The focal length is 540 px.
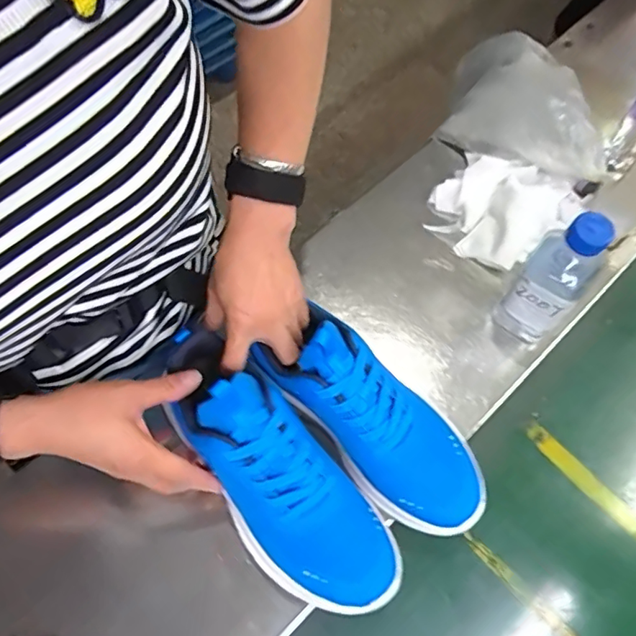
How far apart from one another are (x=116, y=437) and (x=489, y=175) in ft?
1.551

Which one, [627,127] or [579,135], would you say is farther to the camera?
[627,127]

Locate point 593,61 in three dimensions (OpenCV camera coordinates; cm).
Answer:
(37.1, -34.6, 72.4)

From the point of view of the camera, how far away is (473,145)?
646mm

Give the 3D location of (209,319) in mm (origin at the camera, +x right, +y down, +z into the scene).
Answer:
(-92, 1, 459)

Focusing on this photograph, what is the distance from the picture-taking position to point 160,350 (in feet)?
1.488

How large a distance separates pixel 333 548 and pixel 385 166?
1207 millimetres

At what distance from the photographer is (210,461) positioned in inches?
16.49

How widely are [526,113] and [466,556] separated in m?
0.461

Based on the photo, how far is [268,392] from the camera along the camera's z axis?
0.416 m

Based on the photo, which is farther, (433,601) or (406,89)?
(406,89)

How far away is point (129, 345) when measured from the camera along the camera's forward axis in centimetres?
43.1

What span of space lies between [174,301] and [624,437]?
0.453 metres

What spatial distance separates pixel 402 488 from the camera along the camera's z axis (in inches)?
17.37

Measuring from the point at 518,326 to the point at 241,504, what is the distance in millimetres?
312

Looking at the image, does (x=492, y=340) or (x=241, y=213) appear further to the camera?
(x=492, y=340)

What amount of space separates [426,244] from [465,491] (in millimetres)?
277

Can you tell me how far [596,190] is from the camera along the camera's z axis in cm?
58.7

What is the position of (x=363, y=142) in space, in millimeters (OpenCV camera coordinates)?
(126, -482, 1479)

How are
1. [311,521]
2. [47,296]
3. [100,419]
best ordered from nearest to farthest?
[47,296] < [100,419] < [311,521]

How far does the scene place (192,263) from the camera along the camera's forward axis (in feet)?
1.535

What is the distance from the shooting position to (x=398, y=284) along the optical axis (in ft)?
1.941

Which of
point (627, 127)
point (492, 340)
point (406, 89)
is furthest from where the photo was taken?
point (406, 89)
